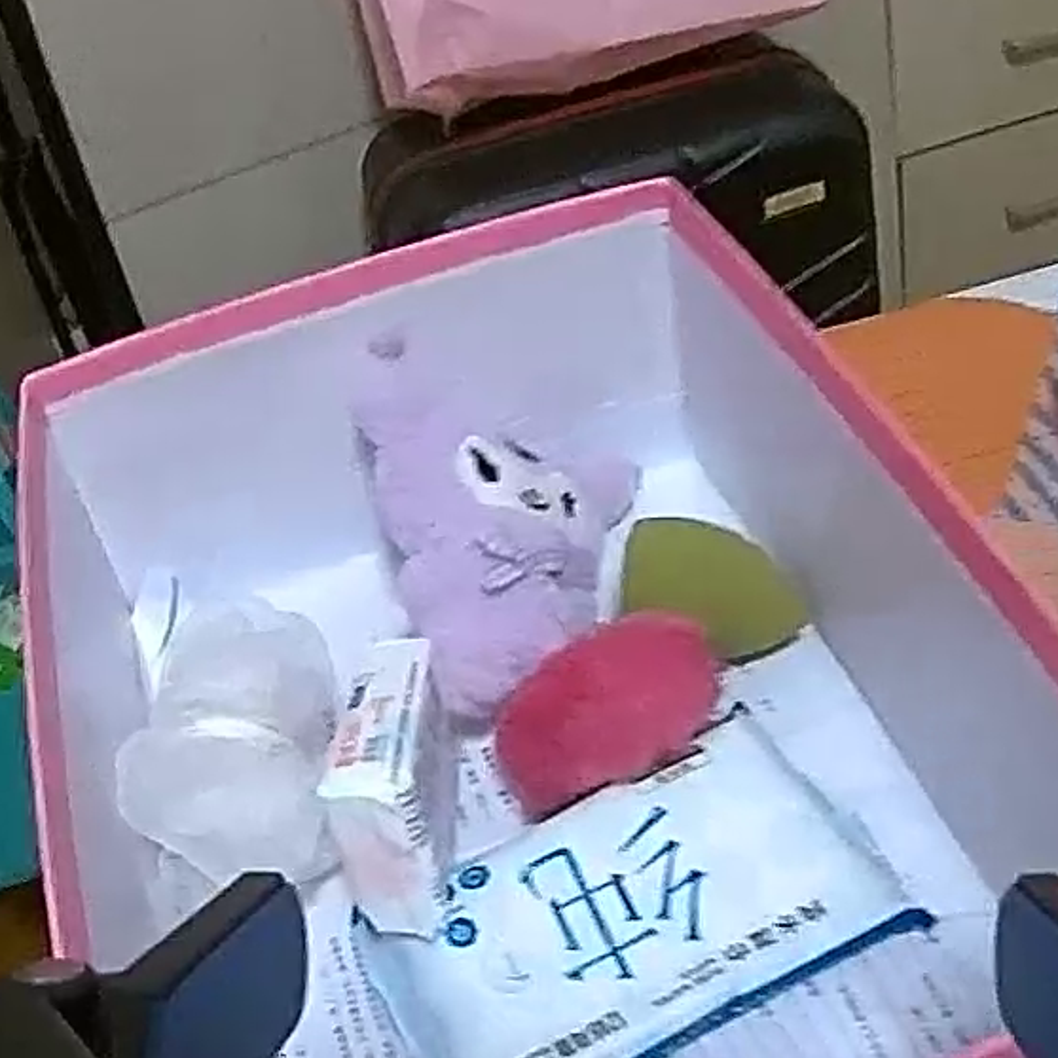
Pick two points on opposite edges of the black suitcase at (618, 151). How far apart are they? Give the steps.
Real size ≈ 34.8 cm
Edge pixels: (407, 115), (872, 195)
Size in pixels = √((872 − 407)² + (195 − 115)²) = 472 px
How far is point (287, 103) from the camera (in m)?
1.004
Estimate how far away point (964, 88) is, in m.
1.242
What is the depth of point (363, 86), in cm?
101.9
